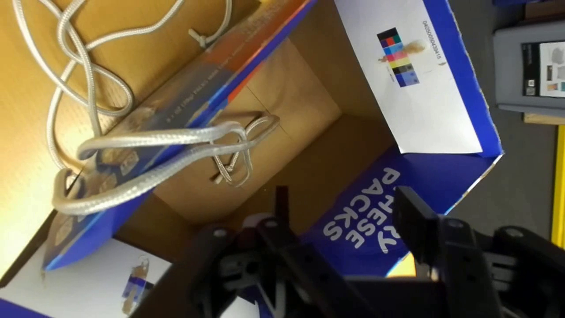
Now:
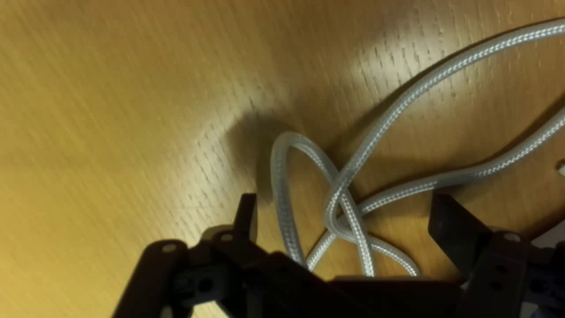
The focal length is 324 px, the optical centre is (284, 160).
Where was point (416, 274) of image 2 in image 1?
[127, 90]
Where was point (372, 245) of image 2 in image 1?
[96, 69]
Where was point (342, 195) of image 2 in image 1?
[70, 32]
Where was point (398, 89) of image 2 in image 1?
out of view
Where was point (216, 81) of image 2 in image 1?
out of view
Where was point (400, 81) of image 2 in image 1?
out of view
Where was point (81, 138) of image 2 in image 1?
out of view
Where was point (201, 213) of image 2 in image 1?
out of view
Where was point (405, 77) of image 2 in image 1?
out of view
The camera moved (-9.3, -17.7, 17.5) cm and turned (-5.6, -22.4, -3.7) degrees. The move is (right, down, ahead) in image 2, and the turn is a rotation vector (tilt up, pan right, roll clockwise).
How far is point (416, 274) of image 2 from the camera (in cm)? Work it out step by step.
In image 1: (127, 90)
Lens distortion: small
Without the rotation = (127, 90) rotated by (5.6, 22.4, 3.7) degrees = (268, 59)
Disparity in y = 59 − 274 = -215 px
Pixels from centre = 59 − 160 = -101 px
Depth = (focal length × move down − pixels from centre × move ahead) / disparity = (324 × (-17.7) − (-101) × 17.5) / (-215) = (-5734.8 − (-1767.5)) / (-215) = -3967.3 / (-215) = 18.5 cm
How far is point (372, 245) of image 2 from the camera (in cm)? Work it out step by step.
In image 1: (96, 69)
Lens distortion: small
Without the rotation = (96, 69) rotated by (5.6, 22.4, 3.7) degrees = (243, 40)
Disparity in y = 40 − 245 = -205 px
Pixels from centre = 40 − 160 = -120 px
Depth = (focal length × move down − pixels from centre × move ahead) / disparity = (324 × (-17.7) − (-120) × 17.5) / (-205) = (-5734.8 − (-2100)) / (-205) = -3634.8 / (-205) = 17.7 cm
